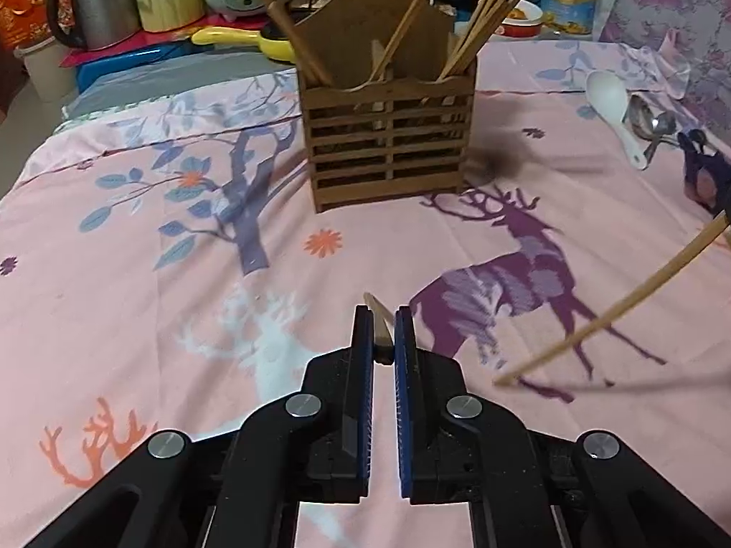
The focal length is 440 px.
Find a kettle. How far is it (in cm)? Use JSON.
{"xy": [85, 1], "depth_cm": 71.5}
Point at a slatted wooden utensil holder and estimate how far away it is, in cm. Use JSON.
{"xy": [389, 145], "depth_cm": 37.1}
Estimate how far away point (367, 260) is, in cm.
34.9
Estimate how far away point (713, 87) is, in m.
0.557
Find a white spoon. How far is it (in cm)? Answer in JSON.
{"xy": [615, 109], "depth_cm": 53.2}
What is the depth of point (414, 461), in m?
0.069
